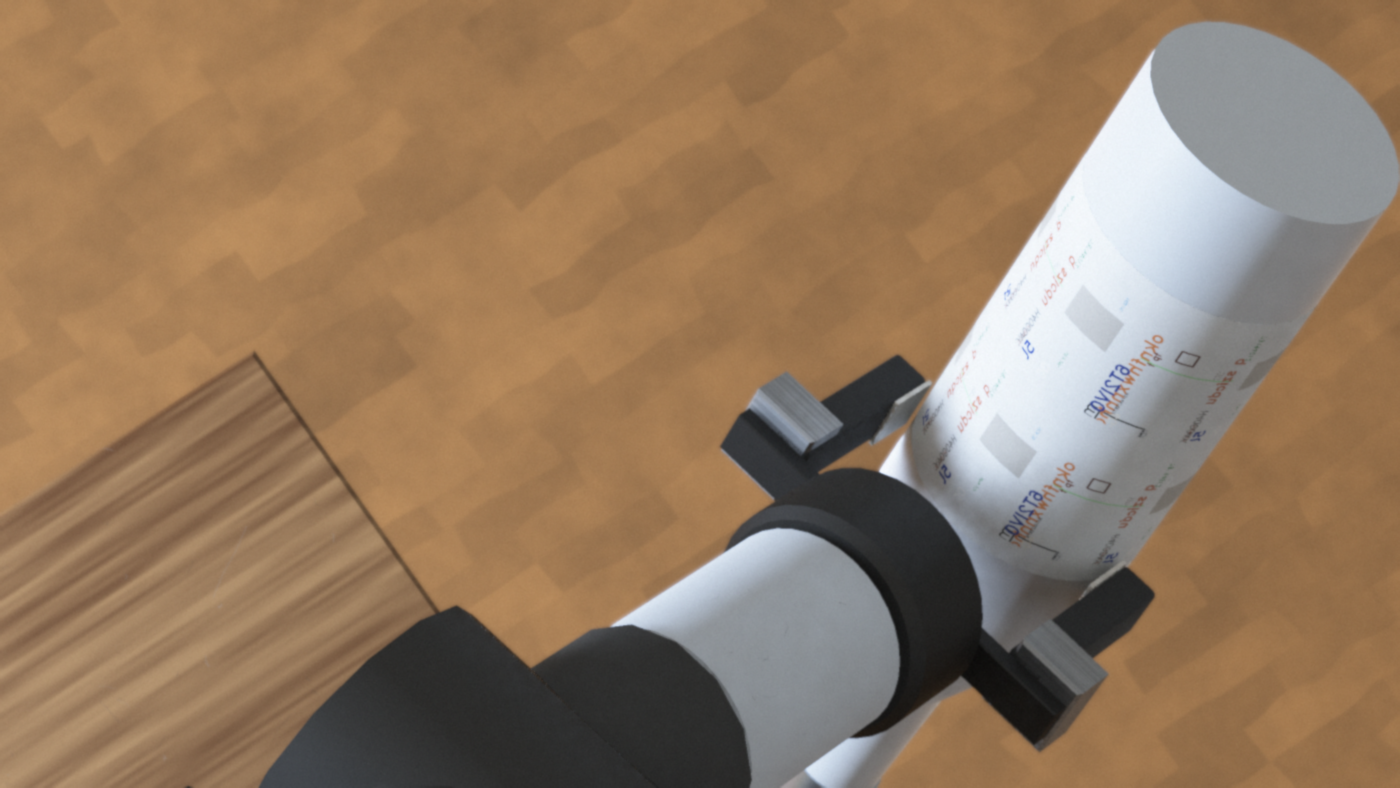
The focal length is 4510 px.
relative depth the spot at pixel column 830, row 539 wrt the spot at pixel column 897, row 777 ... -1.28 m
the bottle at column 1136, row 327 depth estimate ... 1.23 m
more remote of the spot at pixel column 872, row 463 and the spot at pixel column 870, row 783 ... the spot at pixel column 872, row 463
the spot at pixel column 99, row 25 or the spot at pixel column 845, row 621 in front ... the spot at pixel column 845, row 621
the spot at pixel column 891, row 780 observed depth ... 2.50 m
